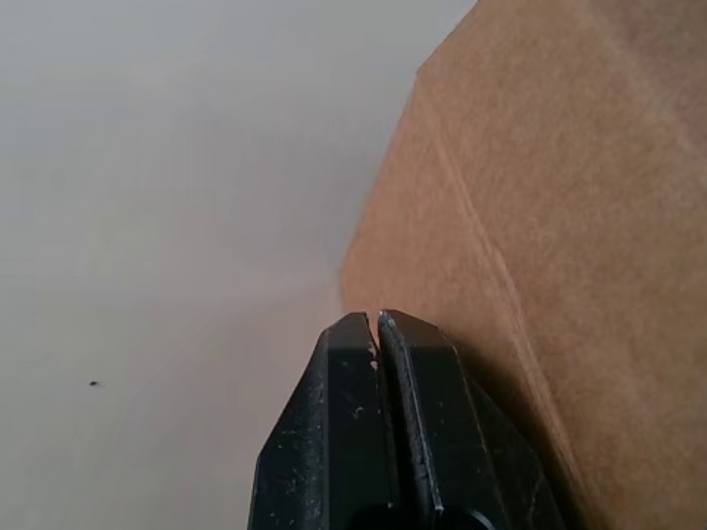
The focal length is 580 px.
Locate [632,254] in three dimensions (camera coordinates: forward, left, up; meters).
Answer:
(0.062, -0.029, 0.001)

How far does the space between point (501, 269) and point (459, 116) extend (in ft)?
0.09

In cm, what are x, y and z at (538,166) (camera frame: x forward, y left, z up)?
(7.7, -2.4, 1.3)

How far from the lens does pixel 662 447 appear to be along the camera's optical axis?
57 mm

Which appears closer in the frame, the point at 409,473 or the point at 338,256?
the point at 409,473

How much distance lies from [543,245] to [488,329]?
0.01 metres

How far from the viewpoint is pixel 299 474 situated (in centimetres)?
6.0

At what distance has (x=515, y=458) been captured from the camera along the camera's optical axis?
65 mm

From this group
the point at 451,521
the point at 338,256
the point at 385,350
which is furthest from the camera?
the point at 338,256

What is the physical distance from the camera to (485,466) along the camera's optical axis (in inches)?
2.41

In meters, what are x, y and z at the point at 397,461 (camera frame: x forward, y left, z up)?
(0.064, -0.005, -0.022)

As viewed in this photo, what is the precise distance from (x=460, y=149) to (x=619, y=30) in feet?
0.10

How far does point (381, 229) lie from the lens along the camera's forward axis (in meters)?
0.12

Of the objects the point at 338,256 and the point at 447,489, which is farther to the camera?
the point at 338,256

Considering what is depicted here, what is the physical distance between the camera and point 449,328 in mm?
90

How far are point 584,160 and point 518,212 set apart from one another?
0.01 metres

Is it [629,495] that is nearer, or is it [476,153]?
[629,495]

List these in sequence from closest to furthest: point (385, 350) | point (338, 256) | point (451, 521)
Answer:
point (451, 521)
point (385, 350)
point (338, 256)

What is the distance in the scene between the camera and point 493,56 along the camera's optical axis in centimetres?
8.9

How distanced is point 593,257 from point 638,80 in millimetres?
20

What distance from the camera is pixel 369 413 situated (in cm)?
6.6

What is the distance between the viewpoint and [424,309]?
0.10 meters
